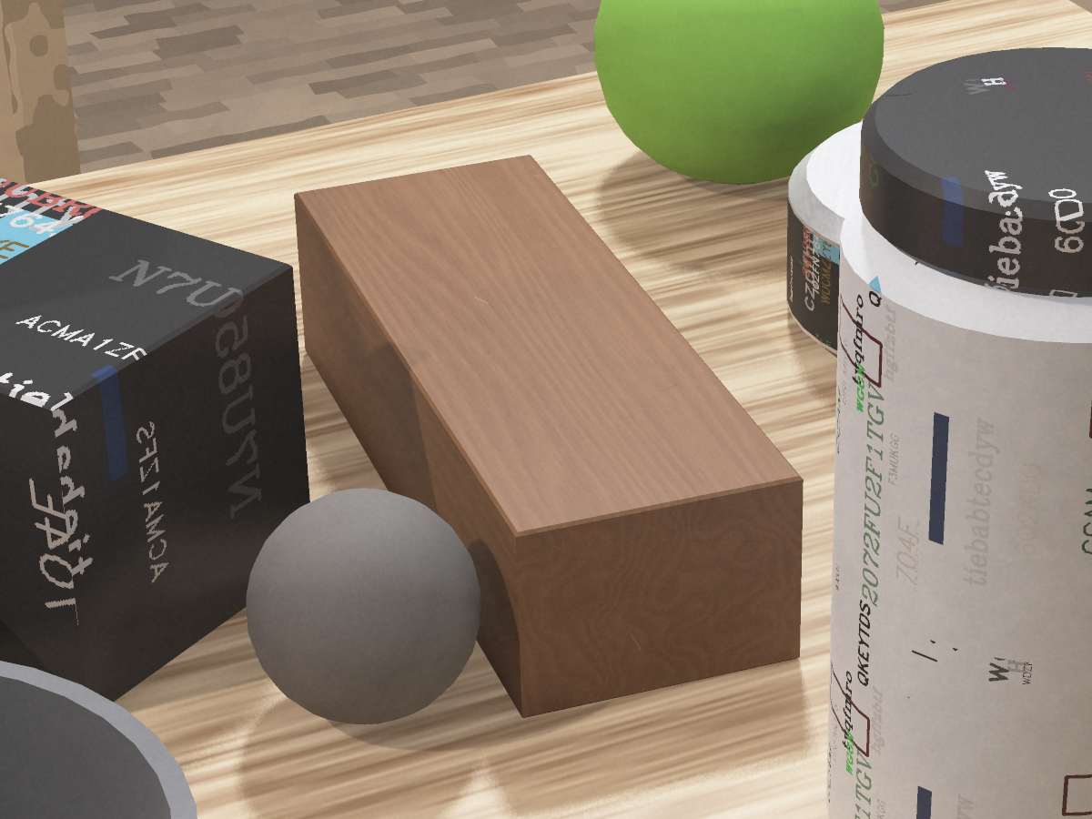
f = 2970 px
1. Need to know the nearer one: pixel (60, 605) or pixel (130, 45).
pixel (60, 605)
2. Estimate the distance between the camera and the block @ (551, 433). A rough figure will do.
56 centimetres
3. Pick the farther one: pixel (731, 504) or pixel (901, 109).
pixel (731, 504)
4. What's the distance from my viewpoint to the ball @ (363, 606)? A rough figure will do.
52 centimetres
5. What's the distance to pixel (147, 593) from the camera position? A rough figure will do.
55 centimetres
6. How far away from the viewer does pixel (992, 337) sit? A rough figure will do.
43 centimetres
7. At what distance from the camera does pixel (561, 707) appear? A rough figure will do.
55 centimetres
